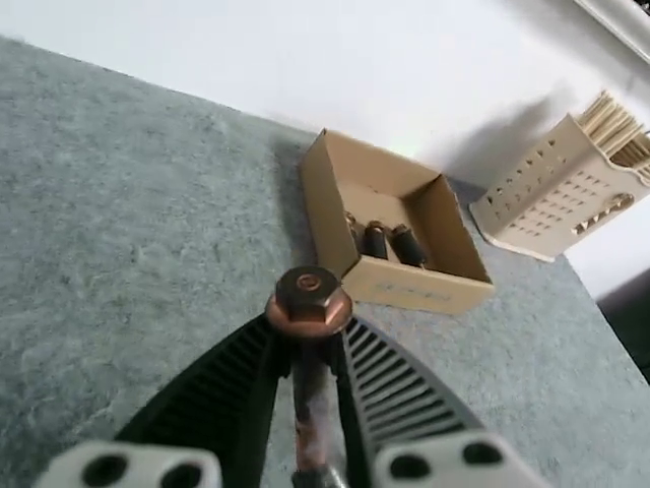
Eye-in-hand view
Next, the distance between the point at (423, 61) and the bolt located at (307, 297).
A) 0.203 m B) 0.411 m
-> B)
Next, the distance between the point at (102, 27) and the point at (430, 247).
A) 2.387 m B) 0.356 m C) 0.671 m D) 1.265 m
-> B)
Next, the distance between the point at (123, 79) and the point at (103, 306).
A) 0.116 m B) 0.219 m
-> B)
